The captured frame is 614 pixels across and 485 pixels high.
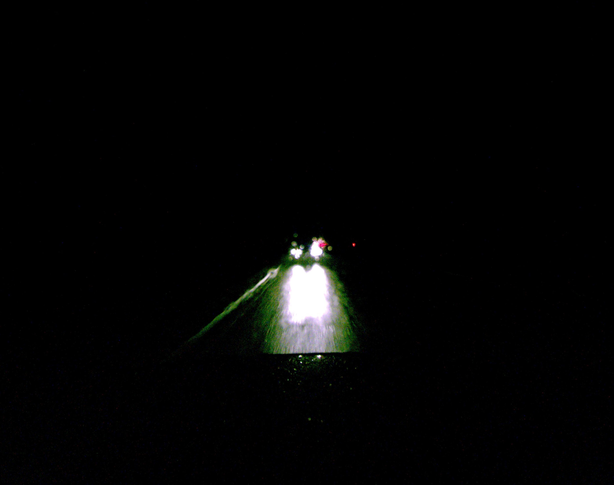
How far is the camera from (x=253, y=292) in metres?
7.05

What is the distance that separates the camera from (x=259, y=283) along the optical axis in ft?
27.8

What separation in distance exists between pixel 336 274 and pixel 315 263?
6498 millimetres

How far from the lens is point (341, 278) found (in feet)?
31.5

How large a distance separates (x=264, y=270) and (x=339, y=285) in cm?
583

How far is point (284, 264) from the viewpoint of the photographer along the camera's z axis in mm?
15916

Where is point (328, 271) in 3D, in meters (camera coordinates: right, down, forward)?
(1.15, 1.48, 12.06)

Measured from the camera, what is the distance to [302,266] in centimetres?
1507

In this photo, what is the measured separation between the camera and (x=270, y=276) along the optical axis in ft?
34.3

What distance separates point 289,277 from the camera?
34.2ft

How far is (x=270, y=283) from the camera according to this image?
899 centimetres

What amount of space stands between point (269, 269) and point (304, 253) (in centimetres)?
501

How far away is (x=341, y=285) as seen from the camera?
813 cm

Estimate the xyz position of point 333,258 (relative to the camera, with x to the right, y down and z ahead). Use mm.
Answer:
(2416, 1334, 20668)

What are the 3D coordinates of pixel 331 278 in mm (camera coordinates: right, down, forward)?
(1040, 1502, 9624)
